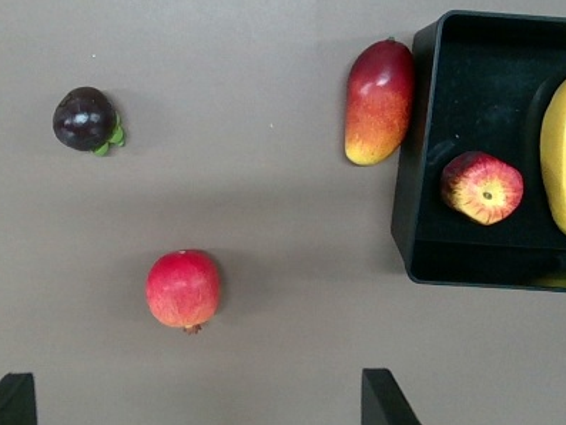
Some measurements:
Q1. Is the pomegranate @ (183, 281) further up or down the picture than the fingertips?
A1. up

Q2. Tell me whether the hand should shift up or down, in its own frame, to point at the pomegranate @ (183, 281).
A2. down

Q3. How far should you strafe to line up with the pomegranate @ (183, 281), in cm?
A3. 4.3 to the left

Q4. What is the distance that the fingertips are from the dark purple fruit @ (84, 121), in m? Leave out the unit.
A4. 0.397

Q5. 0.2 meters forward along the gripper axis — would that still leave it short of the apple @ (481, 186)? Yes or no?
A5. yes

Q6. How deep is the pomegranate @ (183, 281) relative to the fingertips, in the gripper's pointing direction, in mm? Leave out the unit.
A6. 373

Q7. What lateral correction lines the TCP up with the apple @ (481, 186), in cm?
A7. 24.0 to the right

